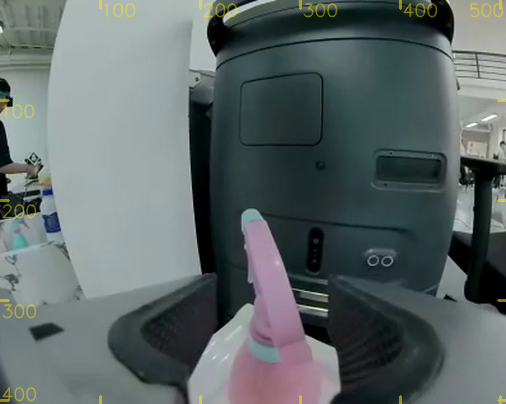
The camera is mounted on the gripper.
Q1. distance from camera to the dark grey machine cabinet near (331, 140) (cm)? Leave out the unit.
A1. 27.2

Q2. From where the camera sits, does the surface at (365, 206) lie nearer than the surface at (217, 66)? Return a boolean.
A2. true

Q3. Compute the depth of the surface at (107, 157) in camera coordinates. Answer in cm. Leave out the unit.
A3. 25.4

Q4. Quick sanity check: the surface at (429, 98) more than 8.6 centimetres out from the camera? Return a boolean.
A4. true

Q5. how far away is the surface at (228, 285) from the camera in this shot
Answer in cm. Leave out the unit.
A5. 47.0

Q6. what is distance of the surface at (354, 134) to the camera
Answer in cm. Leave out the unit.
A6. 25.5

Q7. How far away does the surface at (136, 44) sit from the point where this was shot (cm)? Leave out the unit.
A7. 23.1

